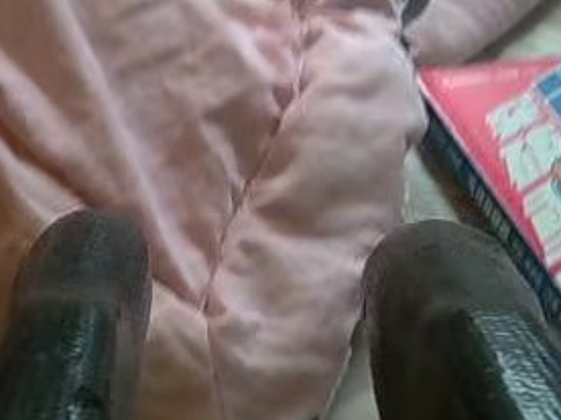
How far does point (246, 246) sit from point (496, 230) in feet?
0.29

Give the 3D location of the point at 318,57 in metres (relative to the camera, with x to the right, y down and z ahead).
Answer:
(0.010, -0.045, 0.240)

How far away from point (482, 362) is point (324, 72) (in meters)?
0.18

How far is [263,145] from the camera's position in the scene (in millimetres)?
219

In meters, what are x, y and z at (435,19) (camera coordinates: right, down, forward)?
(0.056, -0.070, 0.305)

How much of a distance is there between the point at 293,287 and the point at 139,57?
7.6 cm

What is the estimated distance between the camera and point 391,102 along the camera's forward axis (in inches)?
9.19

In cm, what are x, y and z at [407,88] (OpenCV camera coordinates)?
(3.6, -3.5, 24.0)

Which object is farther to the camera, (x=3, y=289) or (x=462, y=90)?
(x=462, y=90)

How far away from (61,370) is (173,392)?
0.410 feet

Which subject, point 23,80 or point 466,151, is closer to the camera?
point 23,80

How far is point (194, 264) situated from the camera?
200 millimetres

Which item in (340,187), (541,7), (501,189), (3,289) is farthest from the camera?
(541,7)

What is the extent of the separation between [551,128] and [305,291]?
0.12 m

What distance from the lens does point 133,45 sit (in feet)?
0.73

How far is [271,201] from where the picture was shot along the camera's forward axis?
211 mm

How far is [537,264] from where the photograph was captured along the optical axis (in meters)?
0.24

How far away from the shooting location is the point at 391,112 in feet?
0.76

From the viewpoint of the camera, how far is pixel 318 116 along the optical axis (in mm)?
223

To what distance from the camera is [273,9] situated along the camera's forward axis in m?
0.26

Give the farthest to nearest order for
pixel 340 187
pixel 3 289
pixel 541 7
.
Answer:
pixel 541 7 → pixel 340 187 → pixel 3 289

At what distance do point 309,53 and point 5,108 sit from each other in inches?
3.60

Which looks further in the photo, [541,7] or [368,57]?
[541,7]
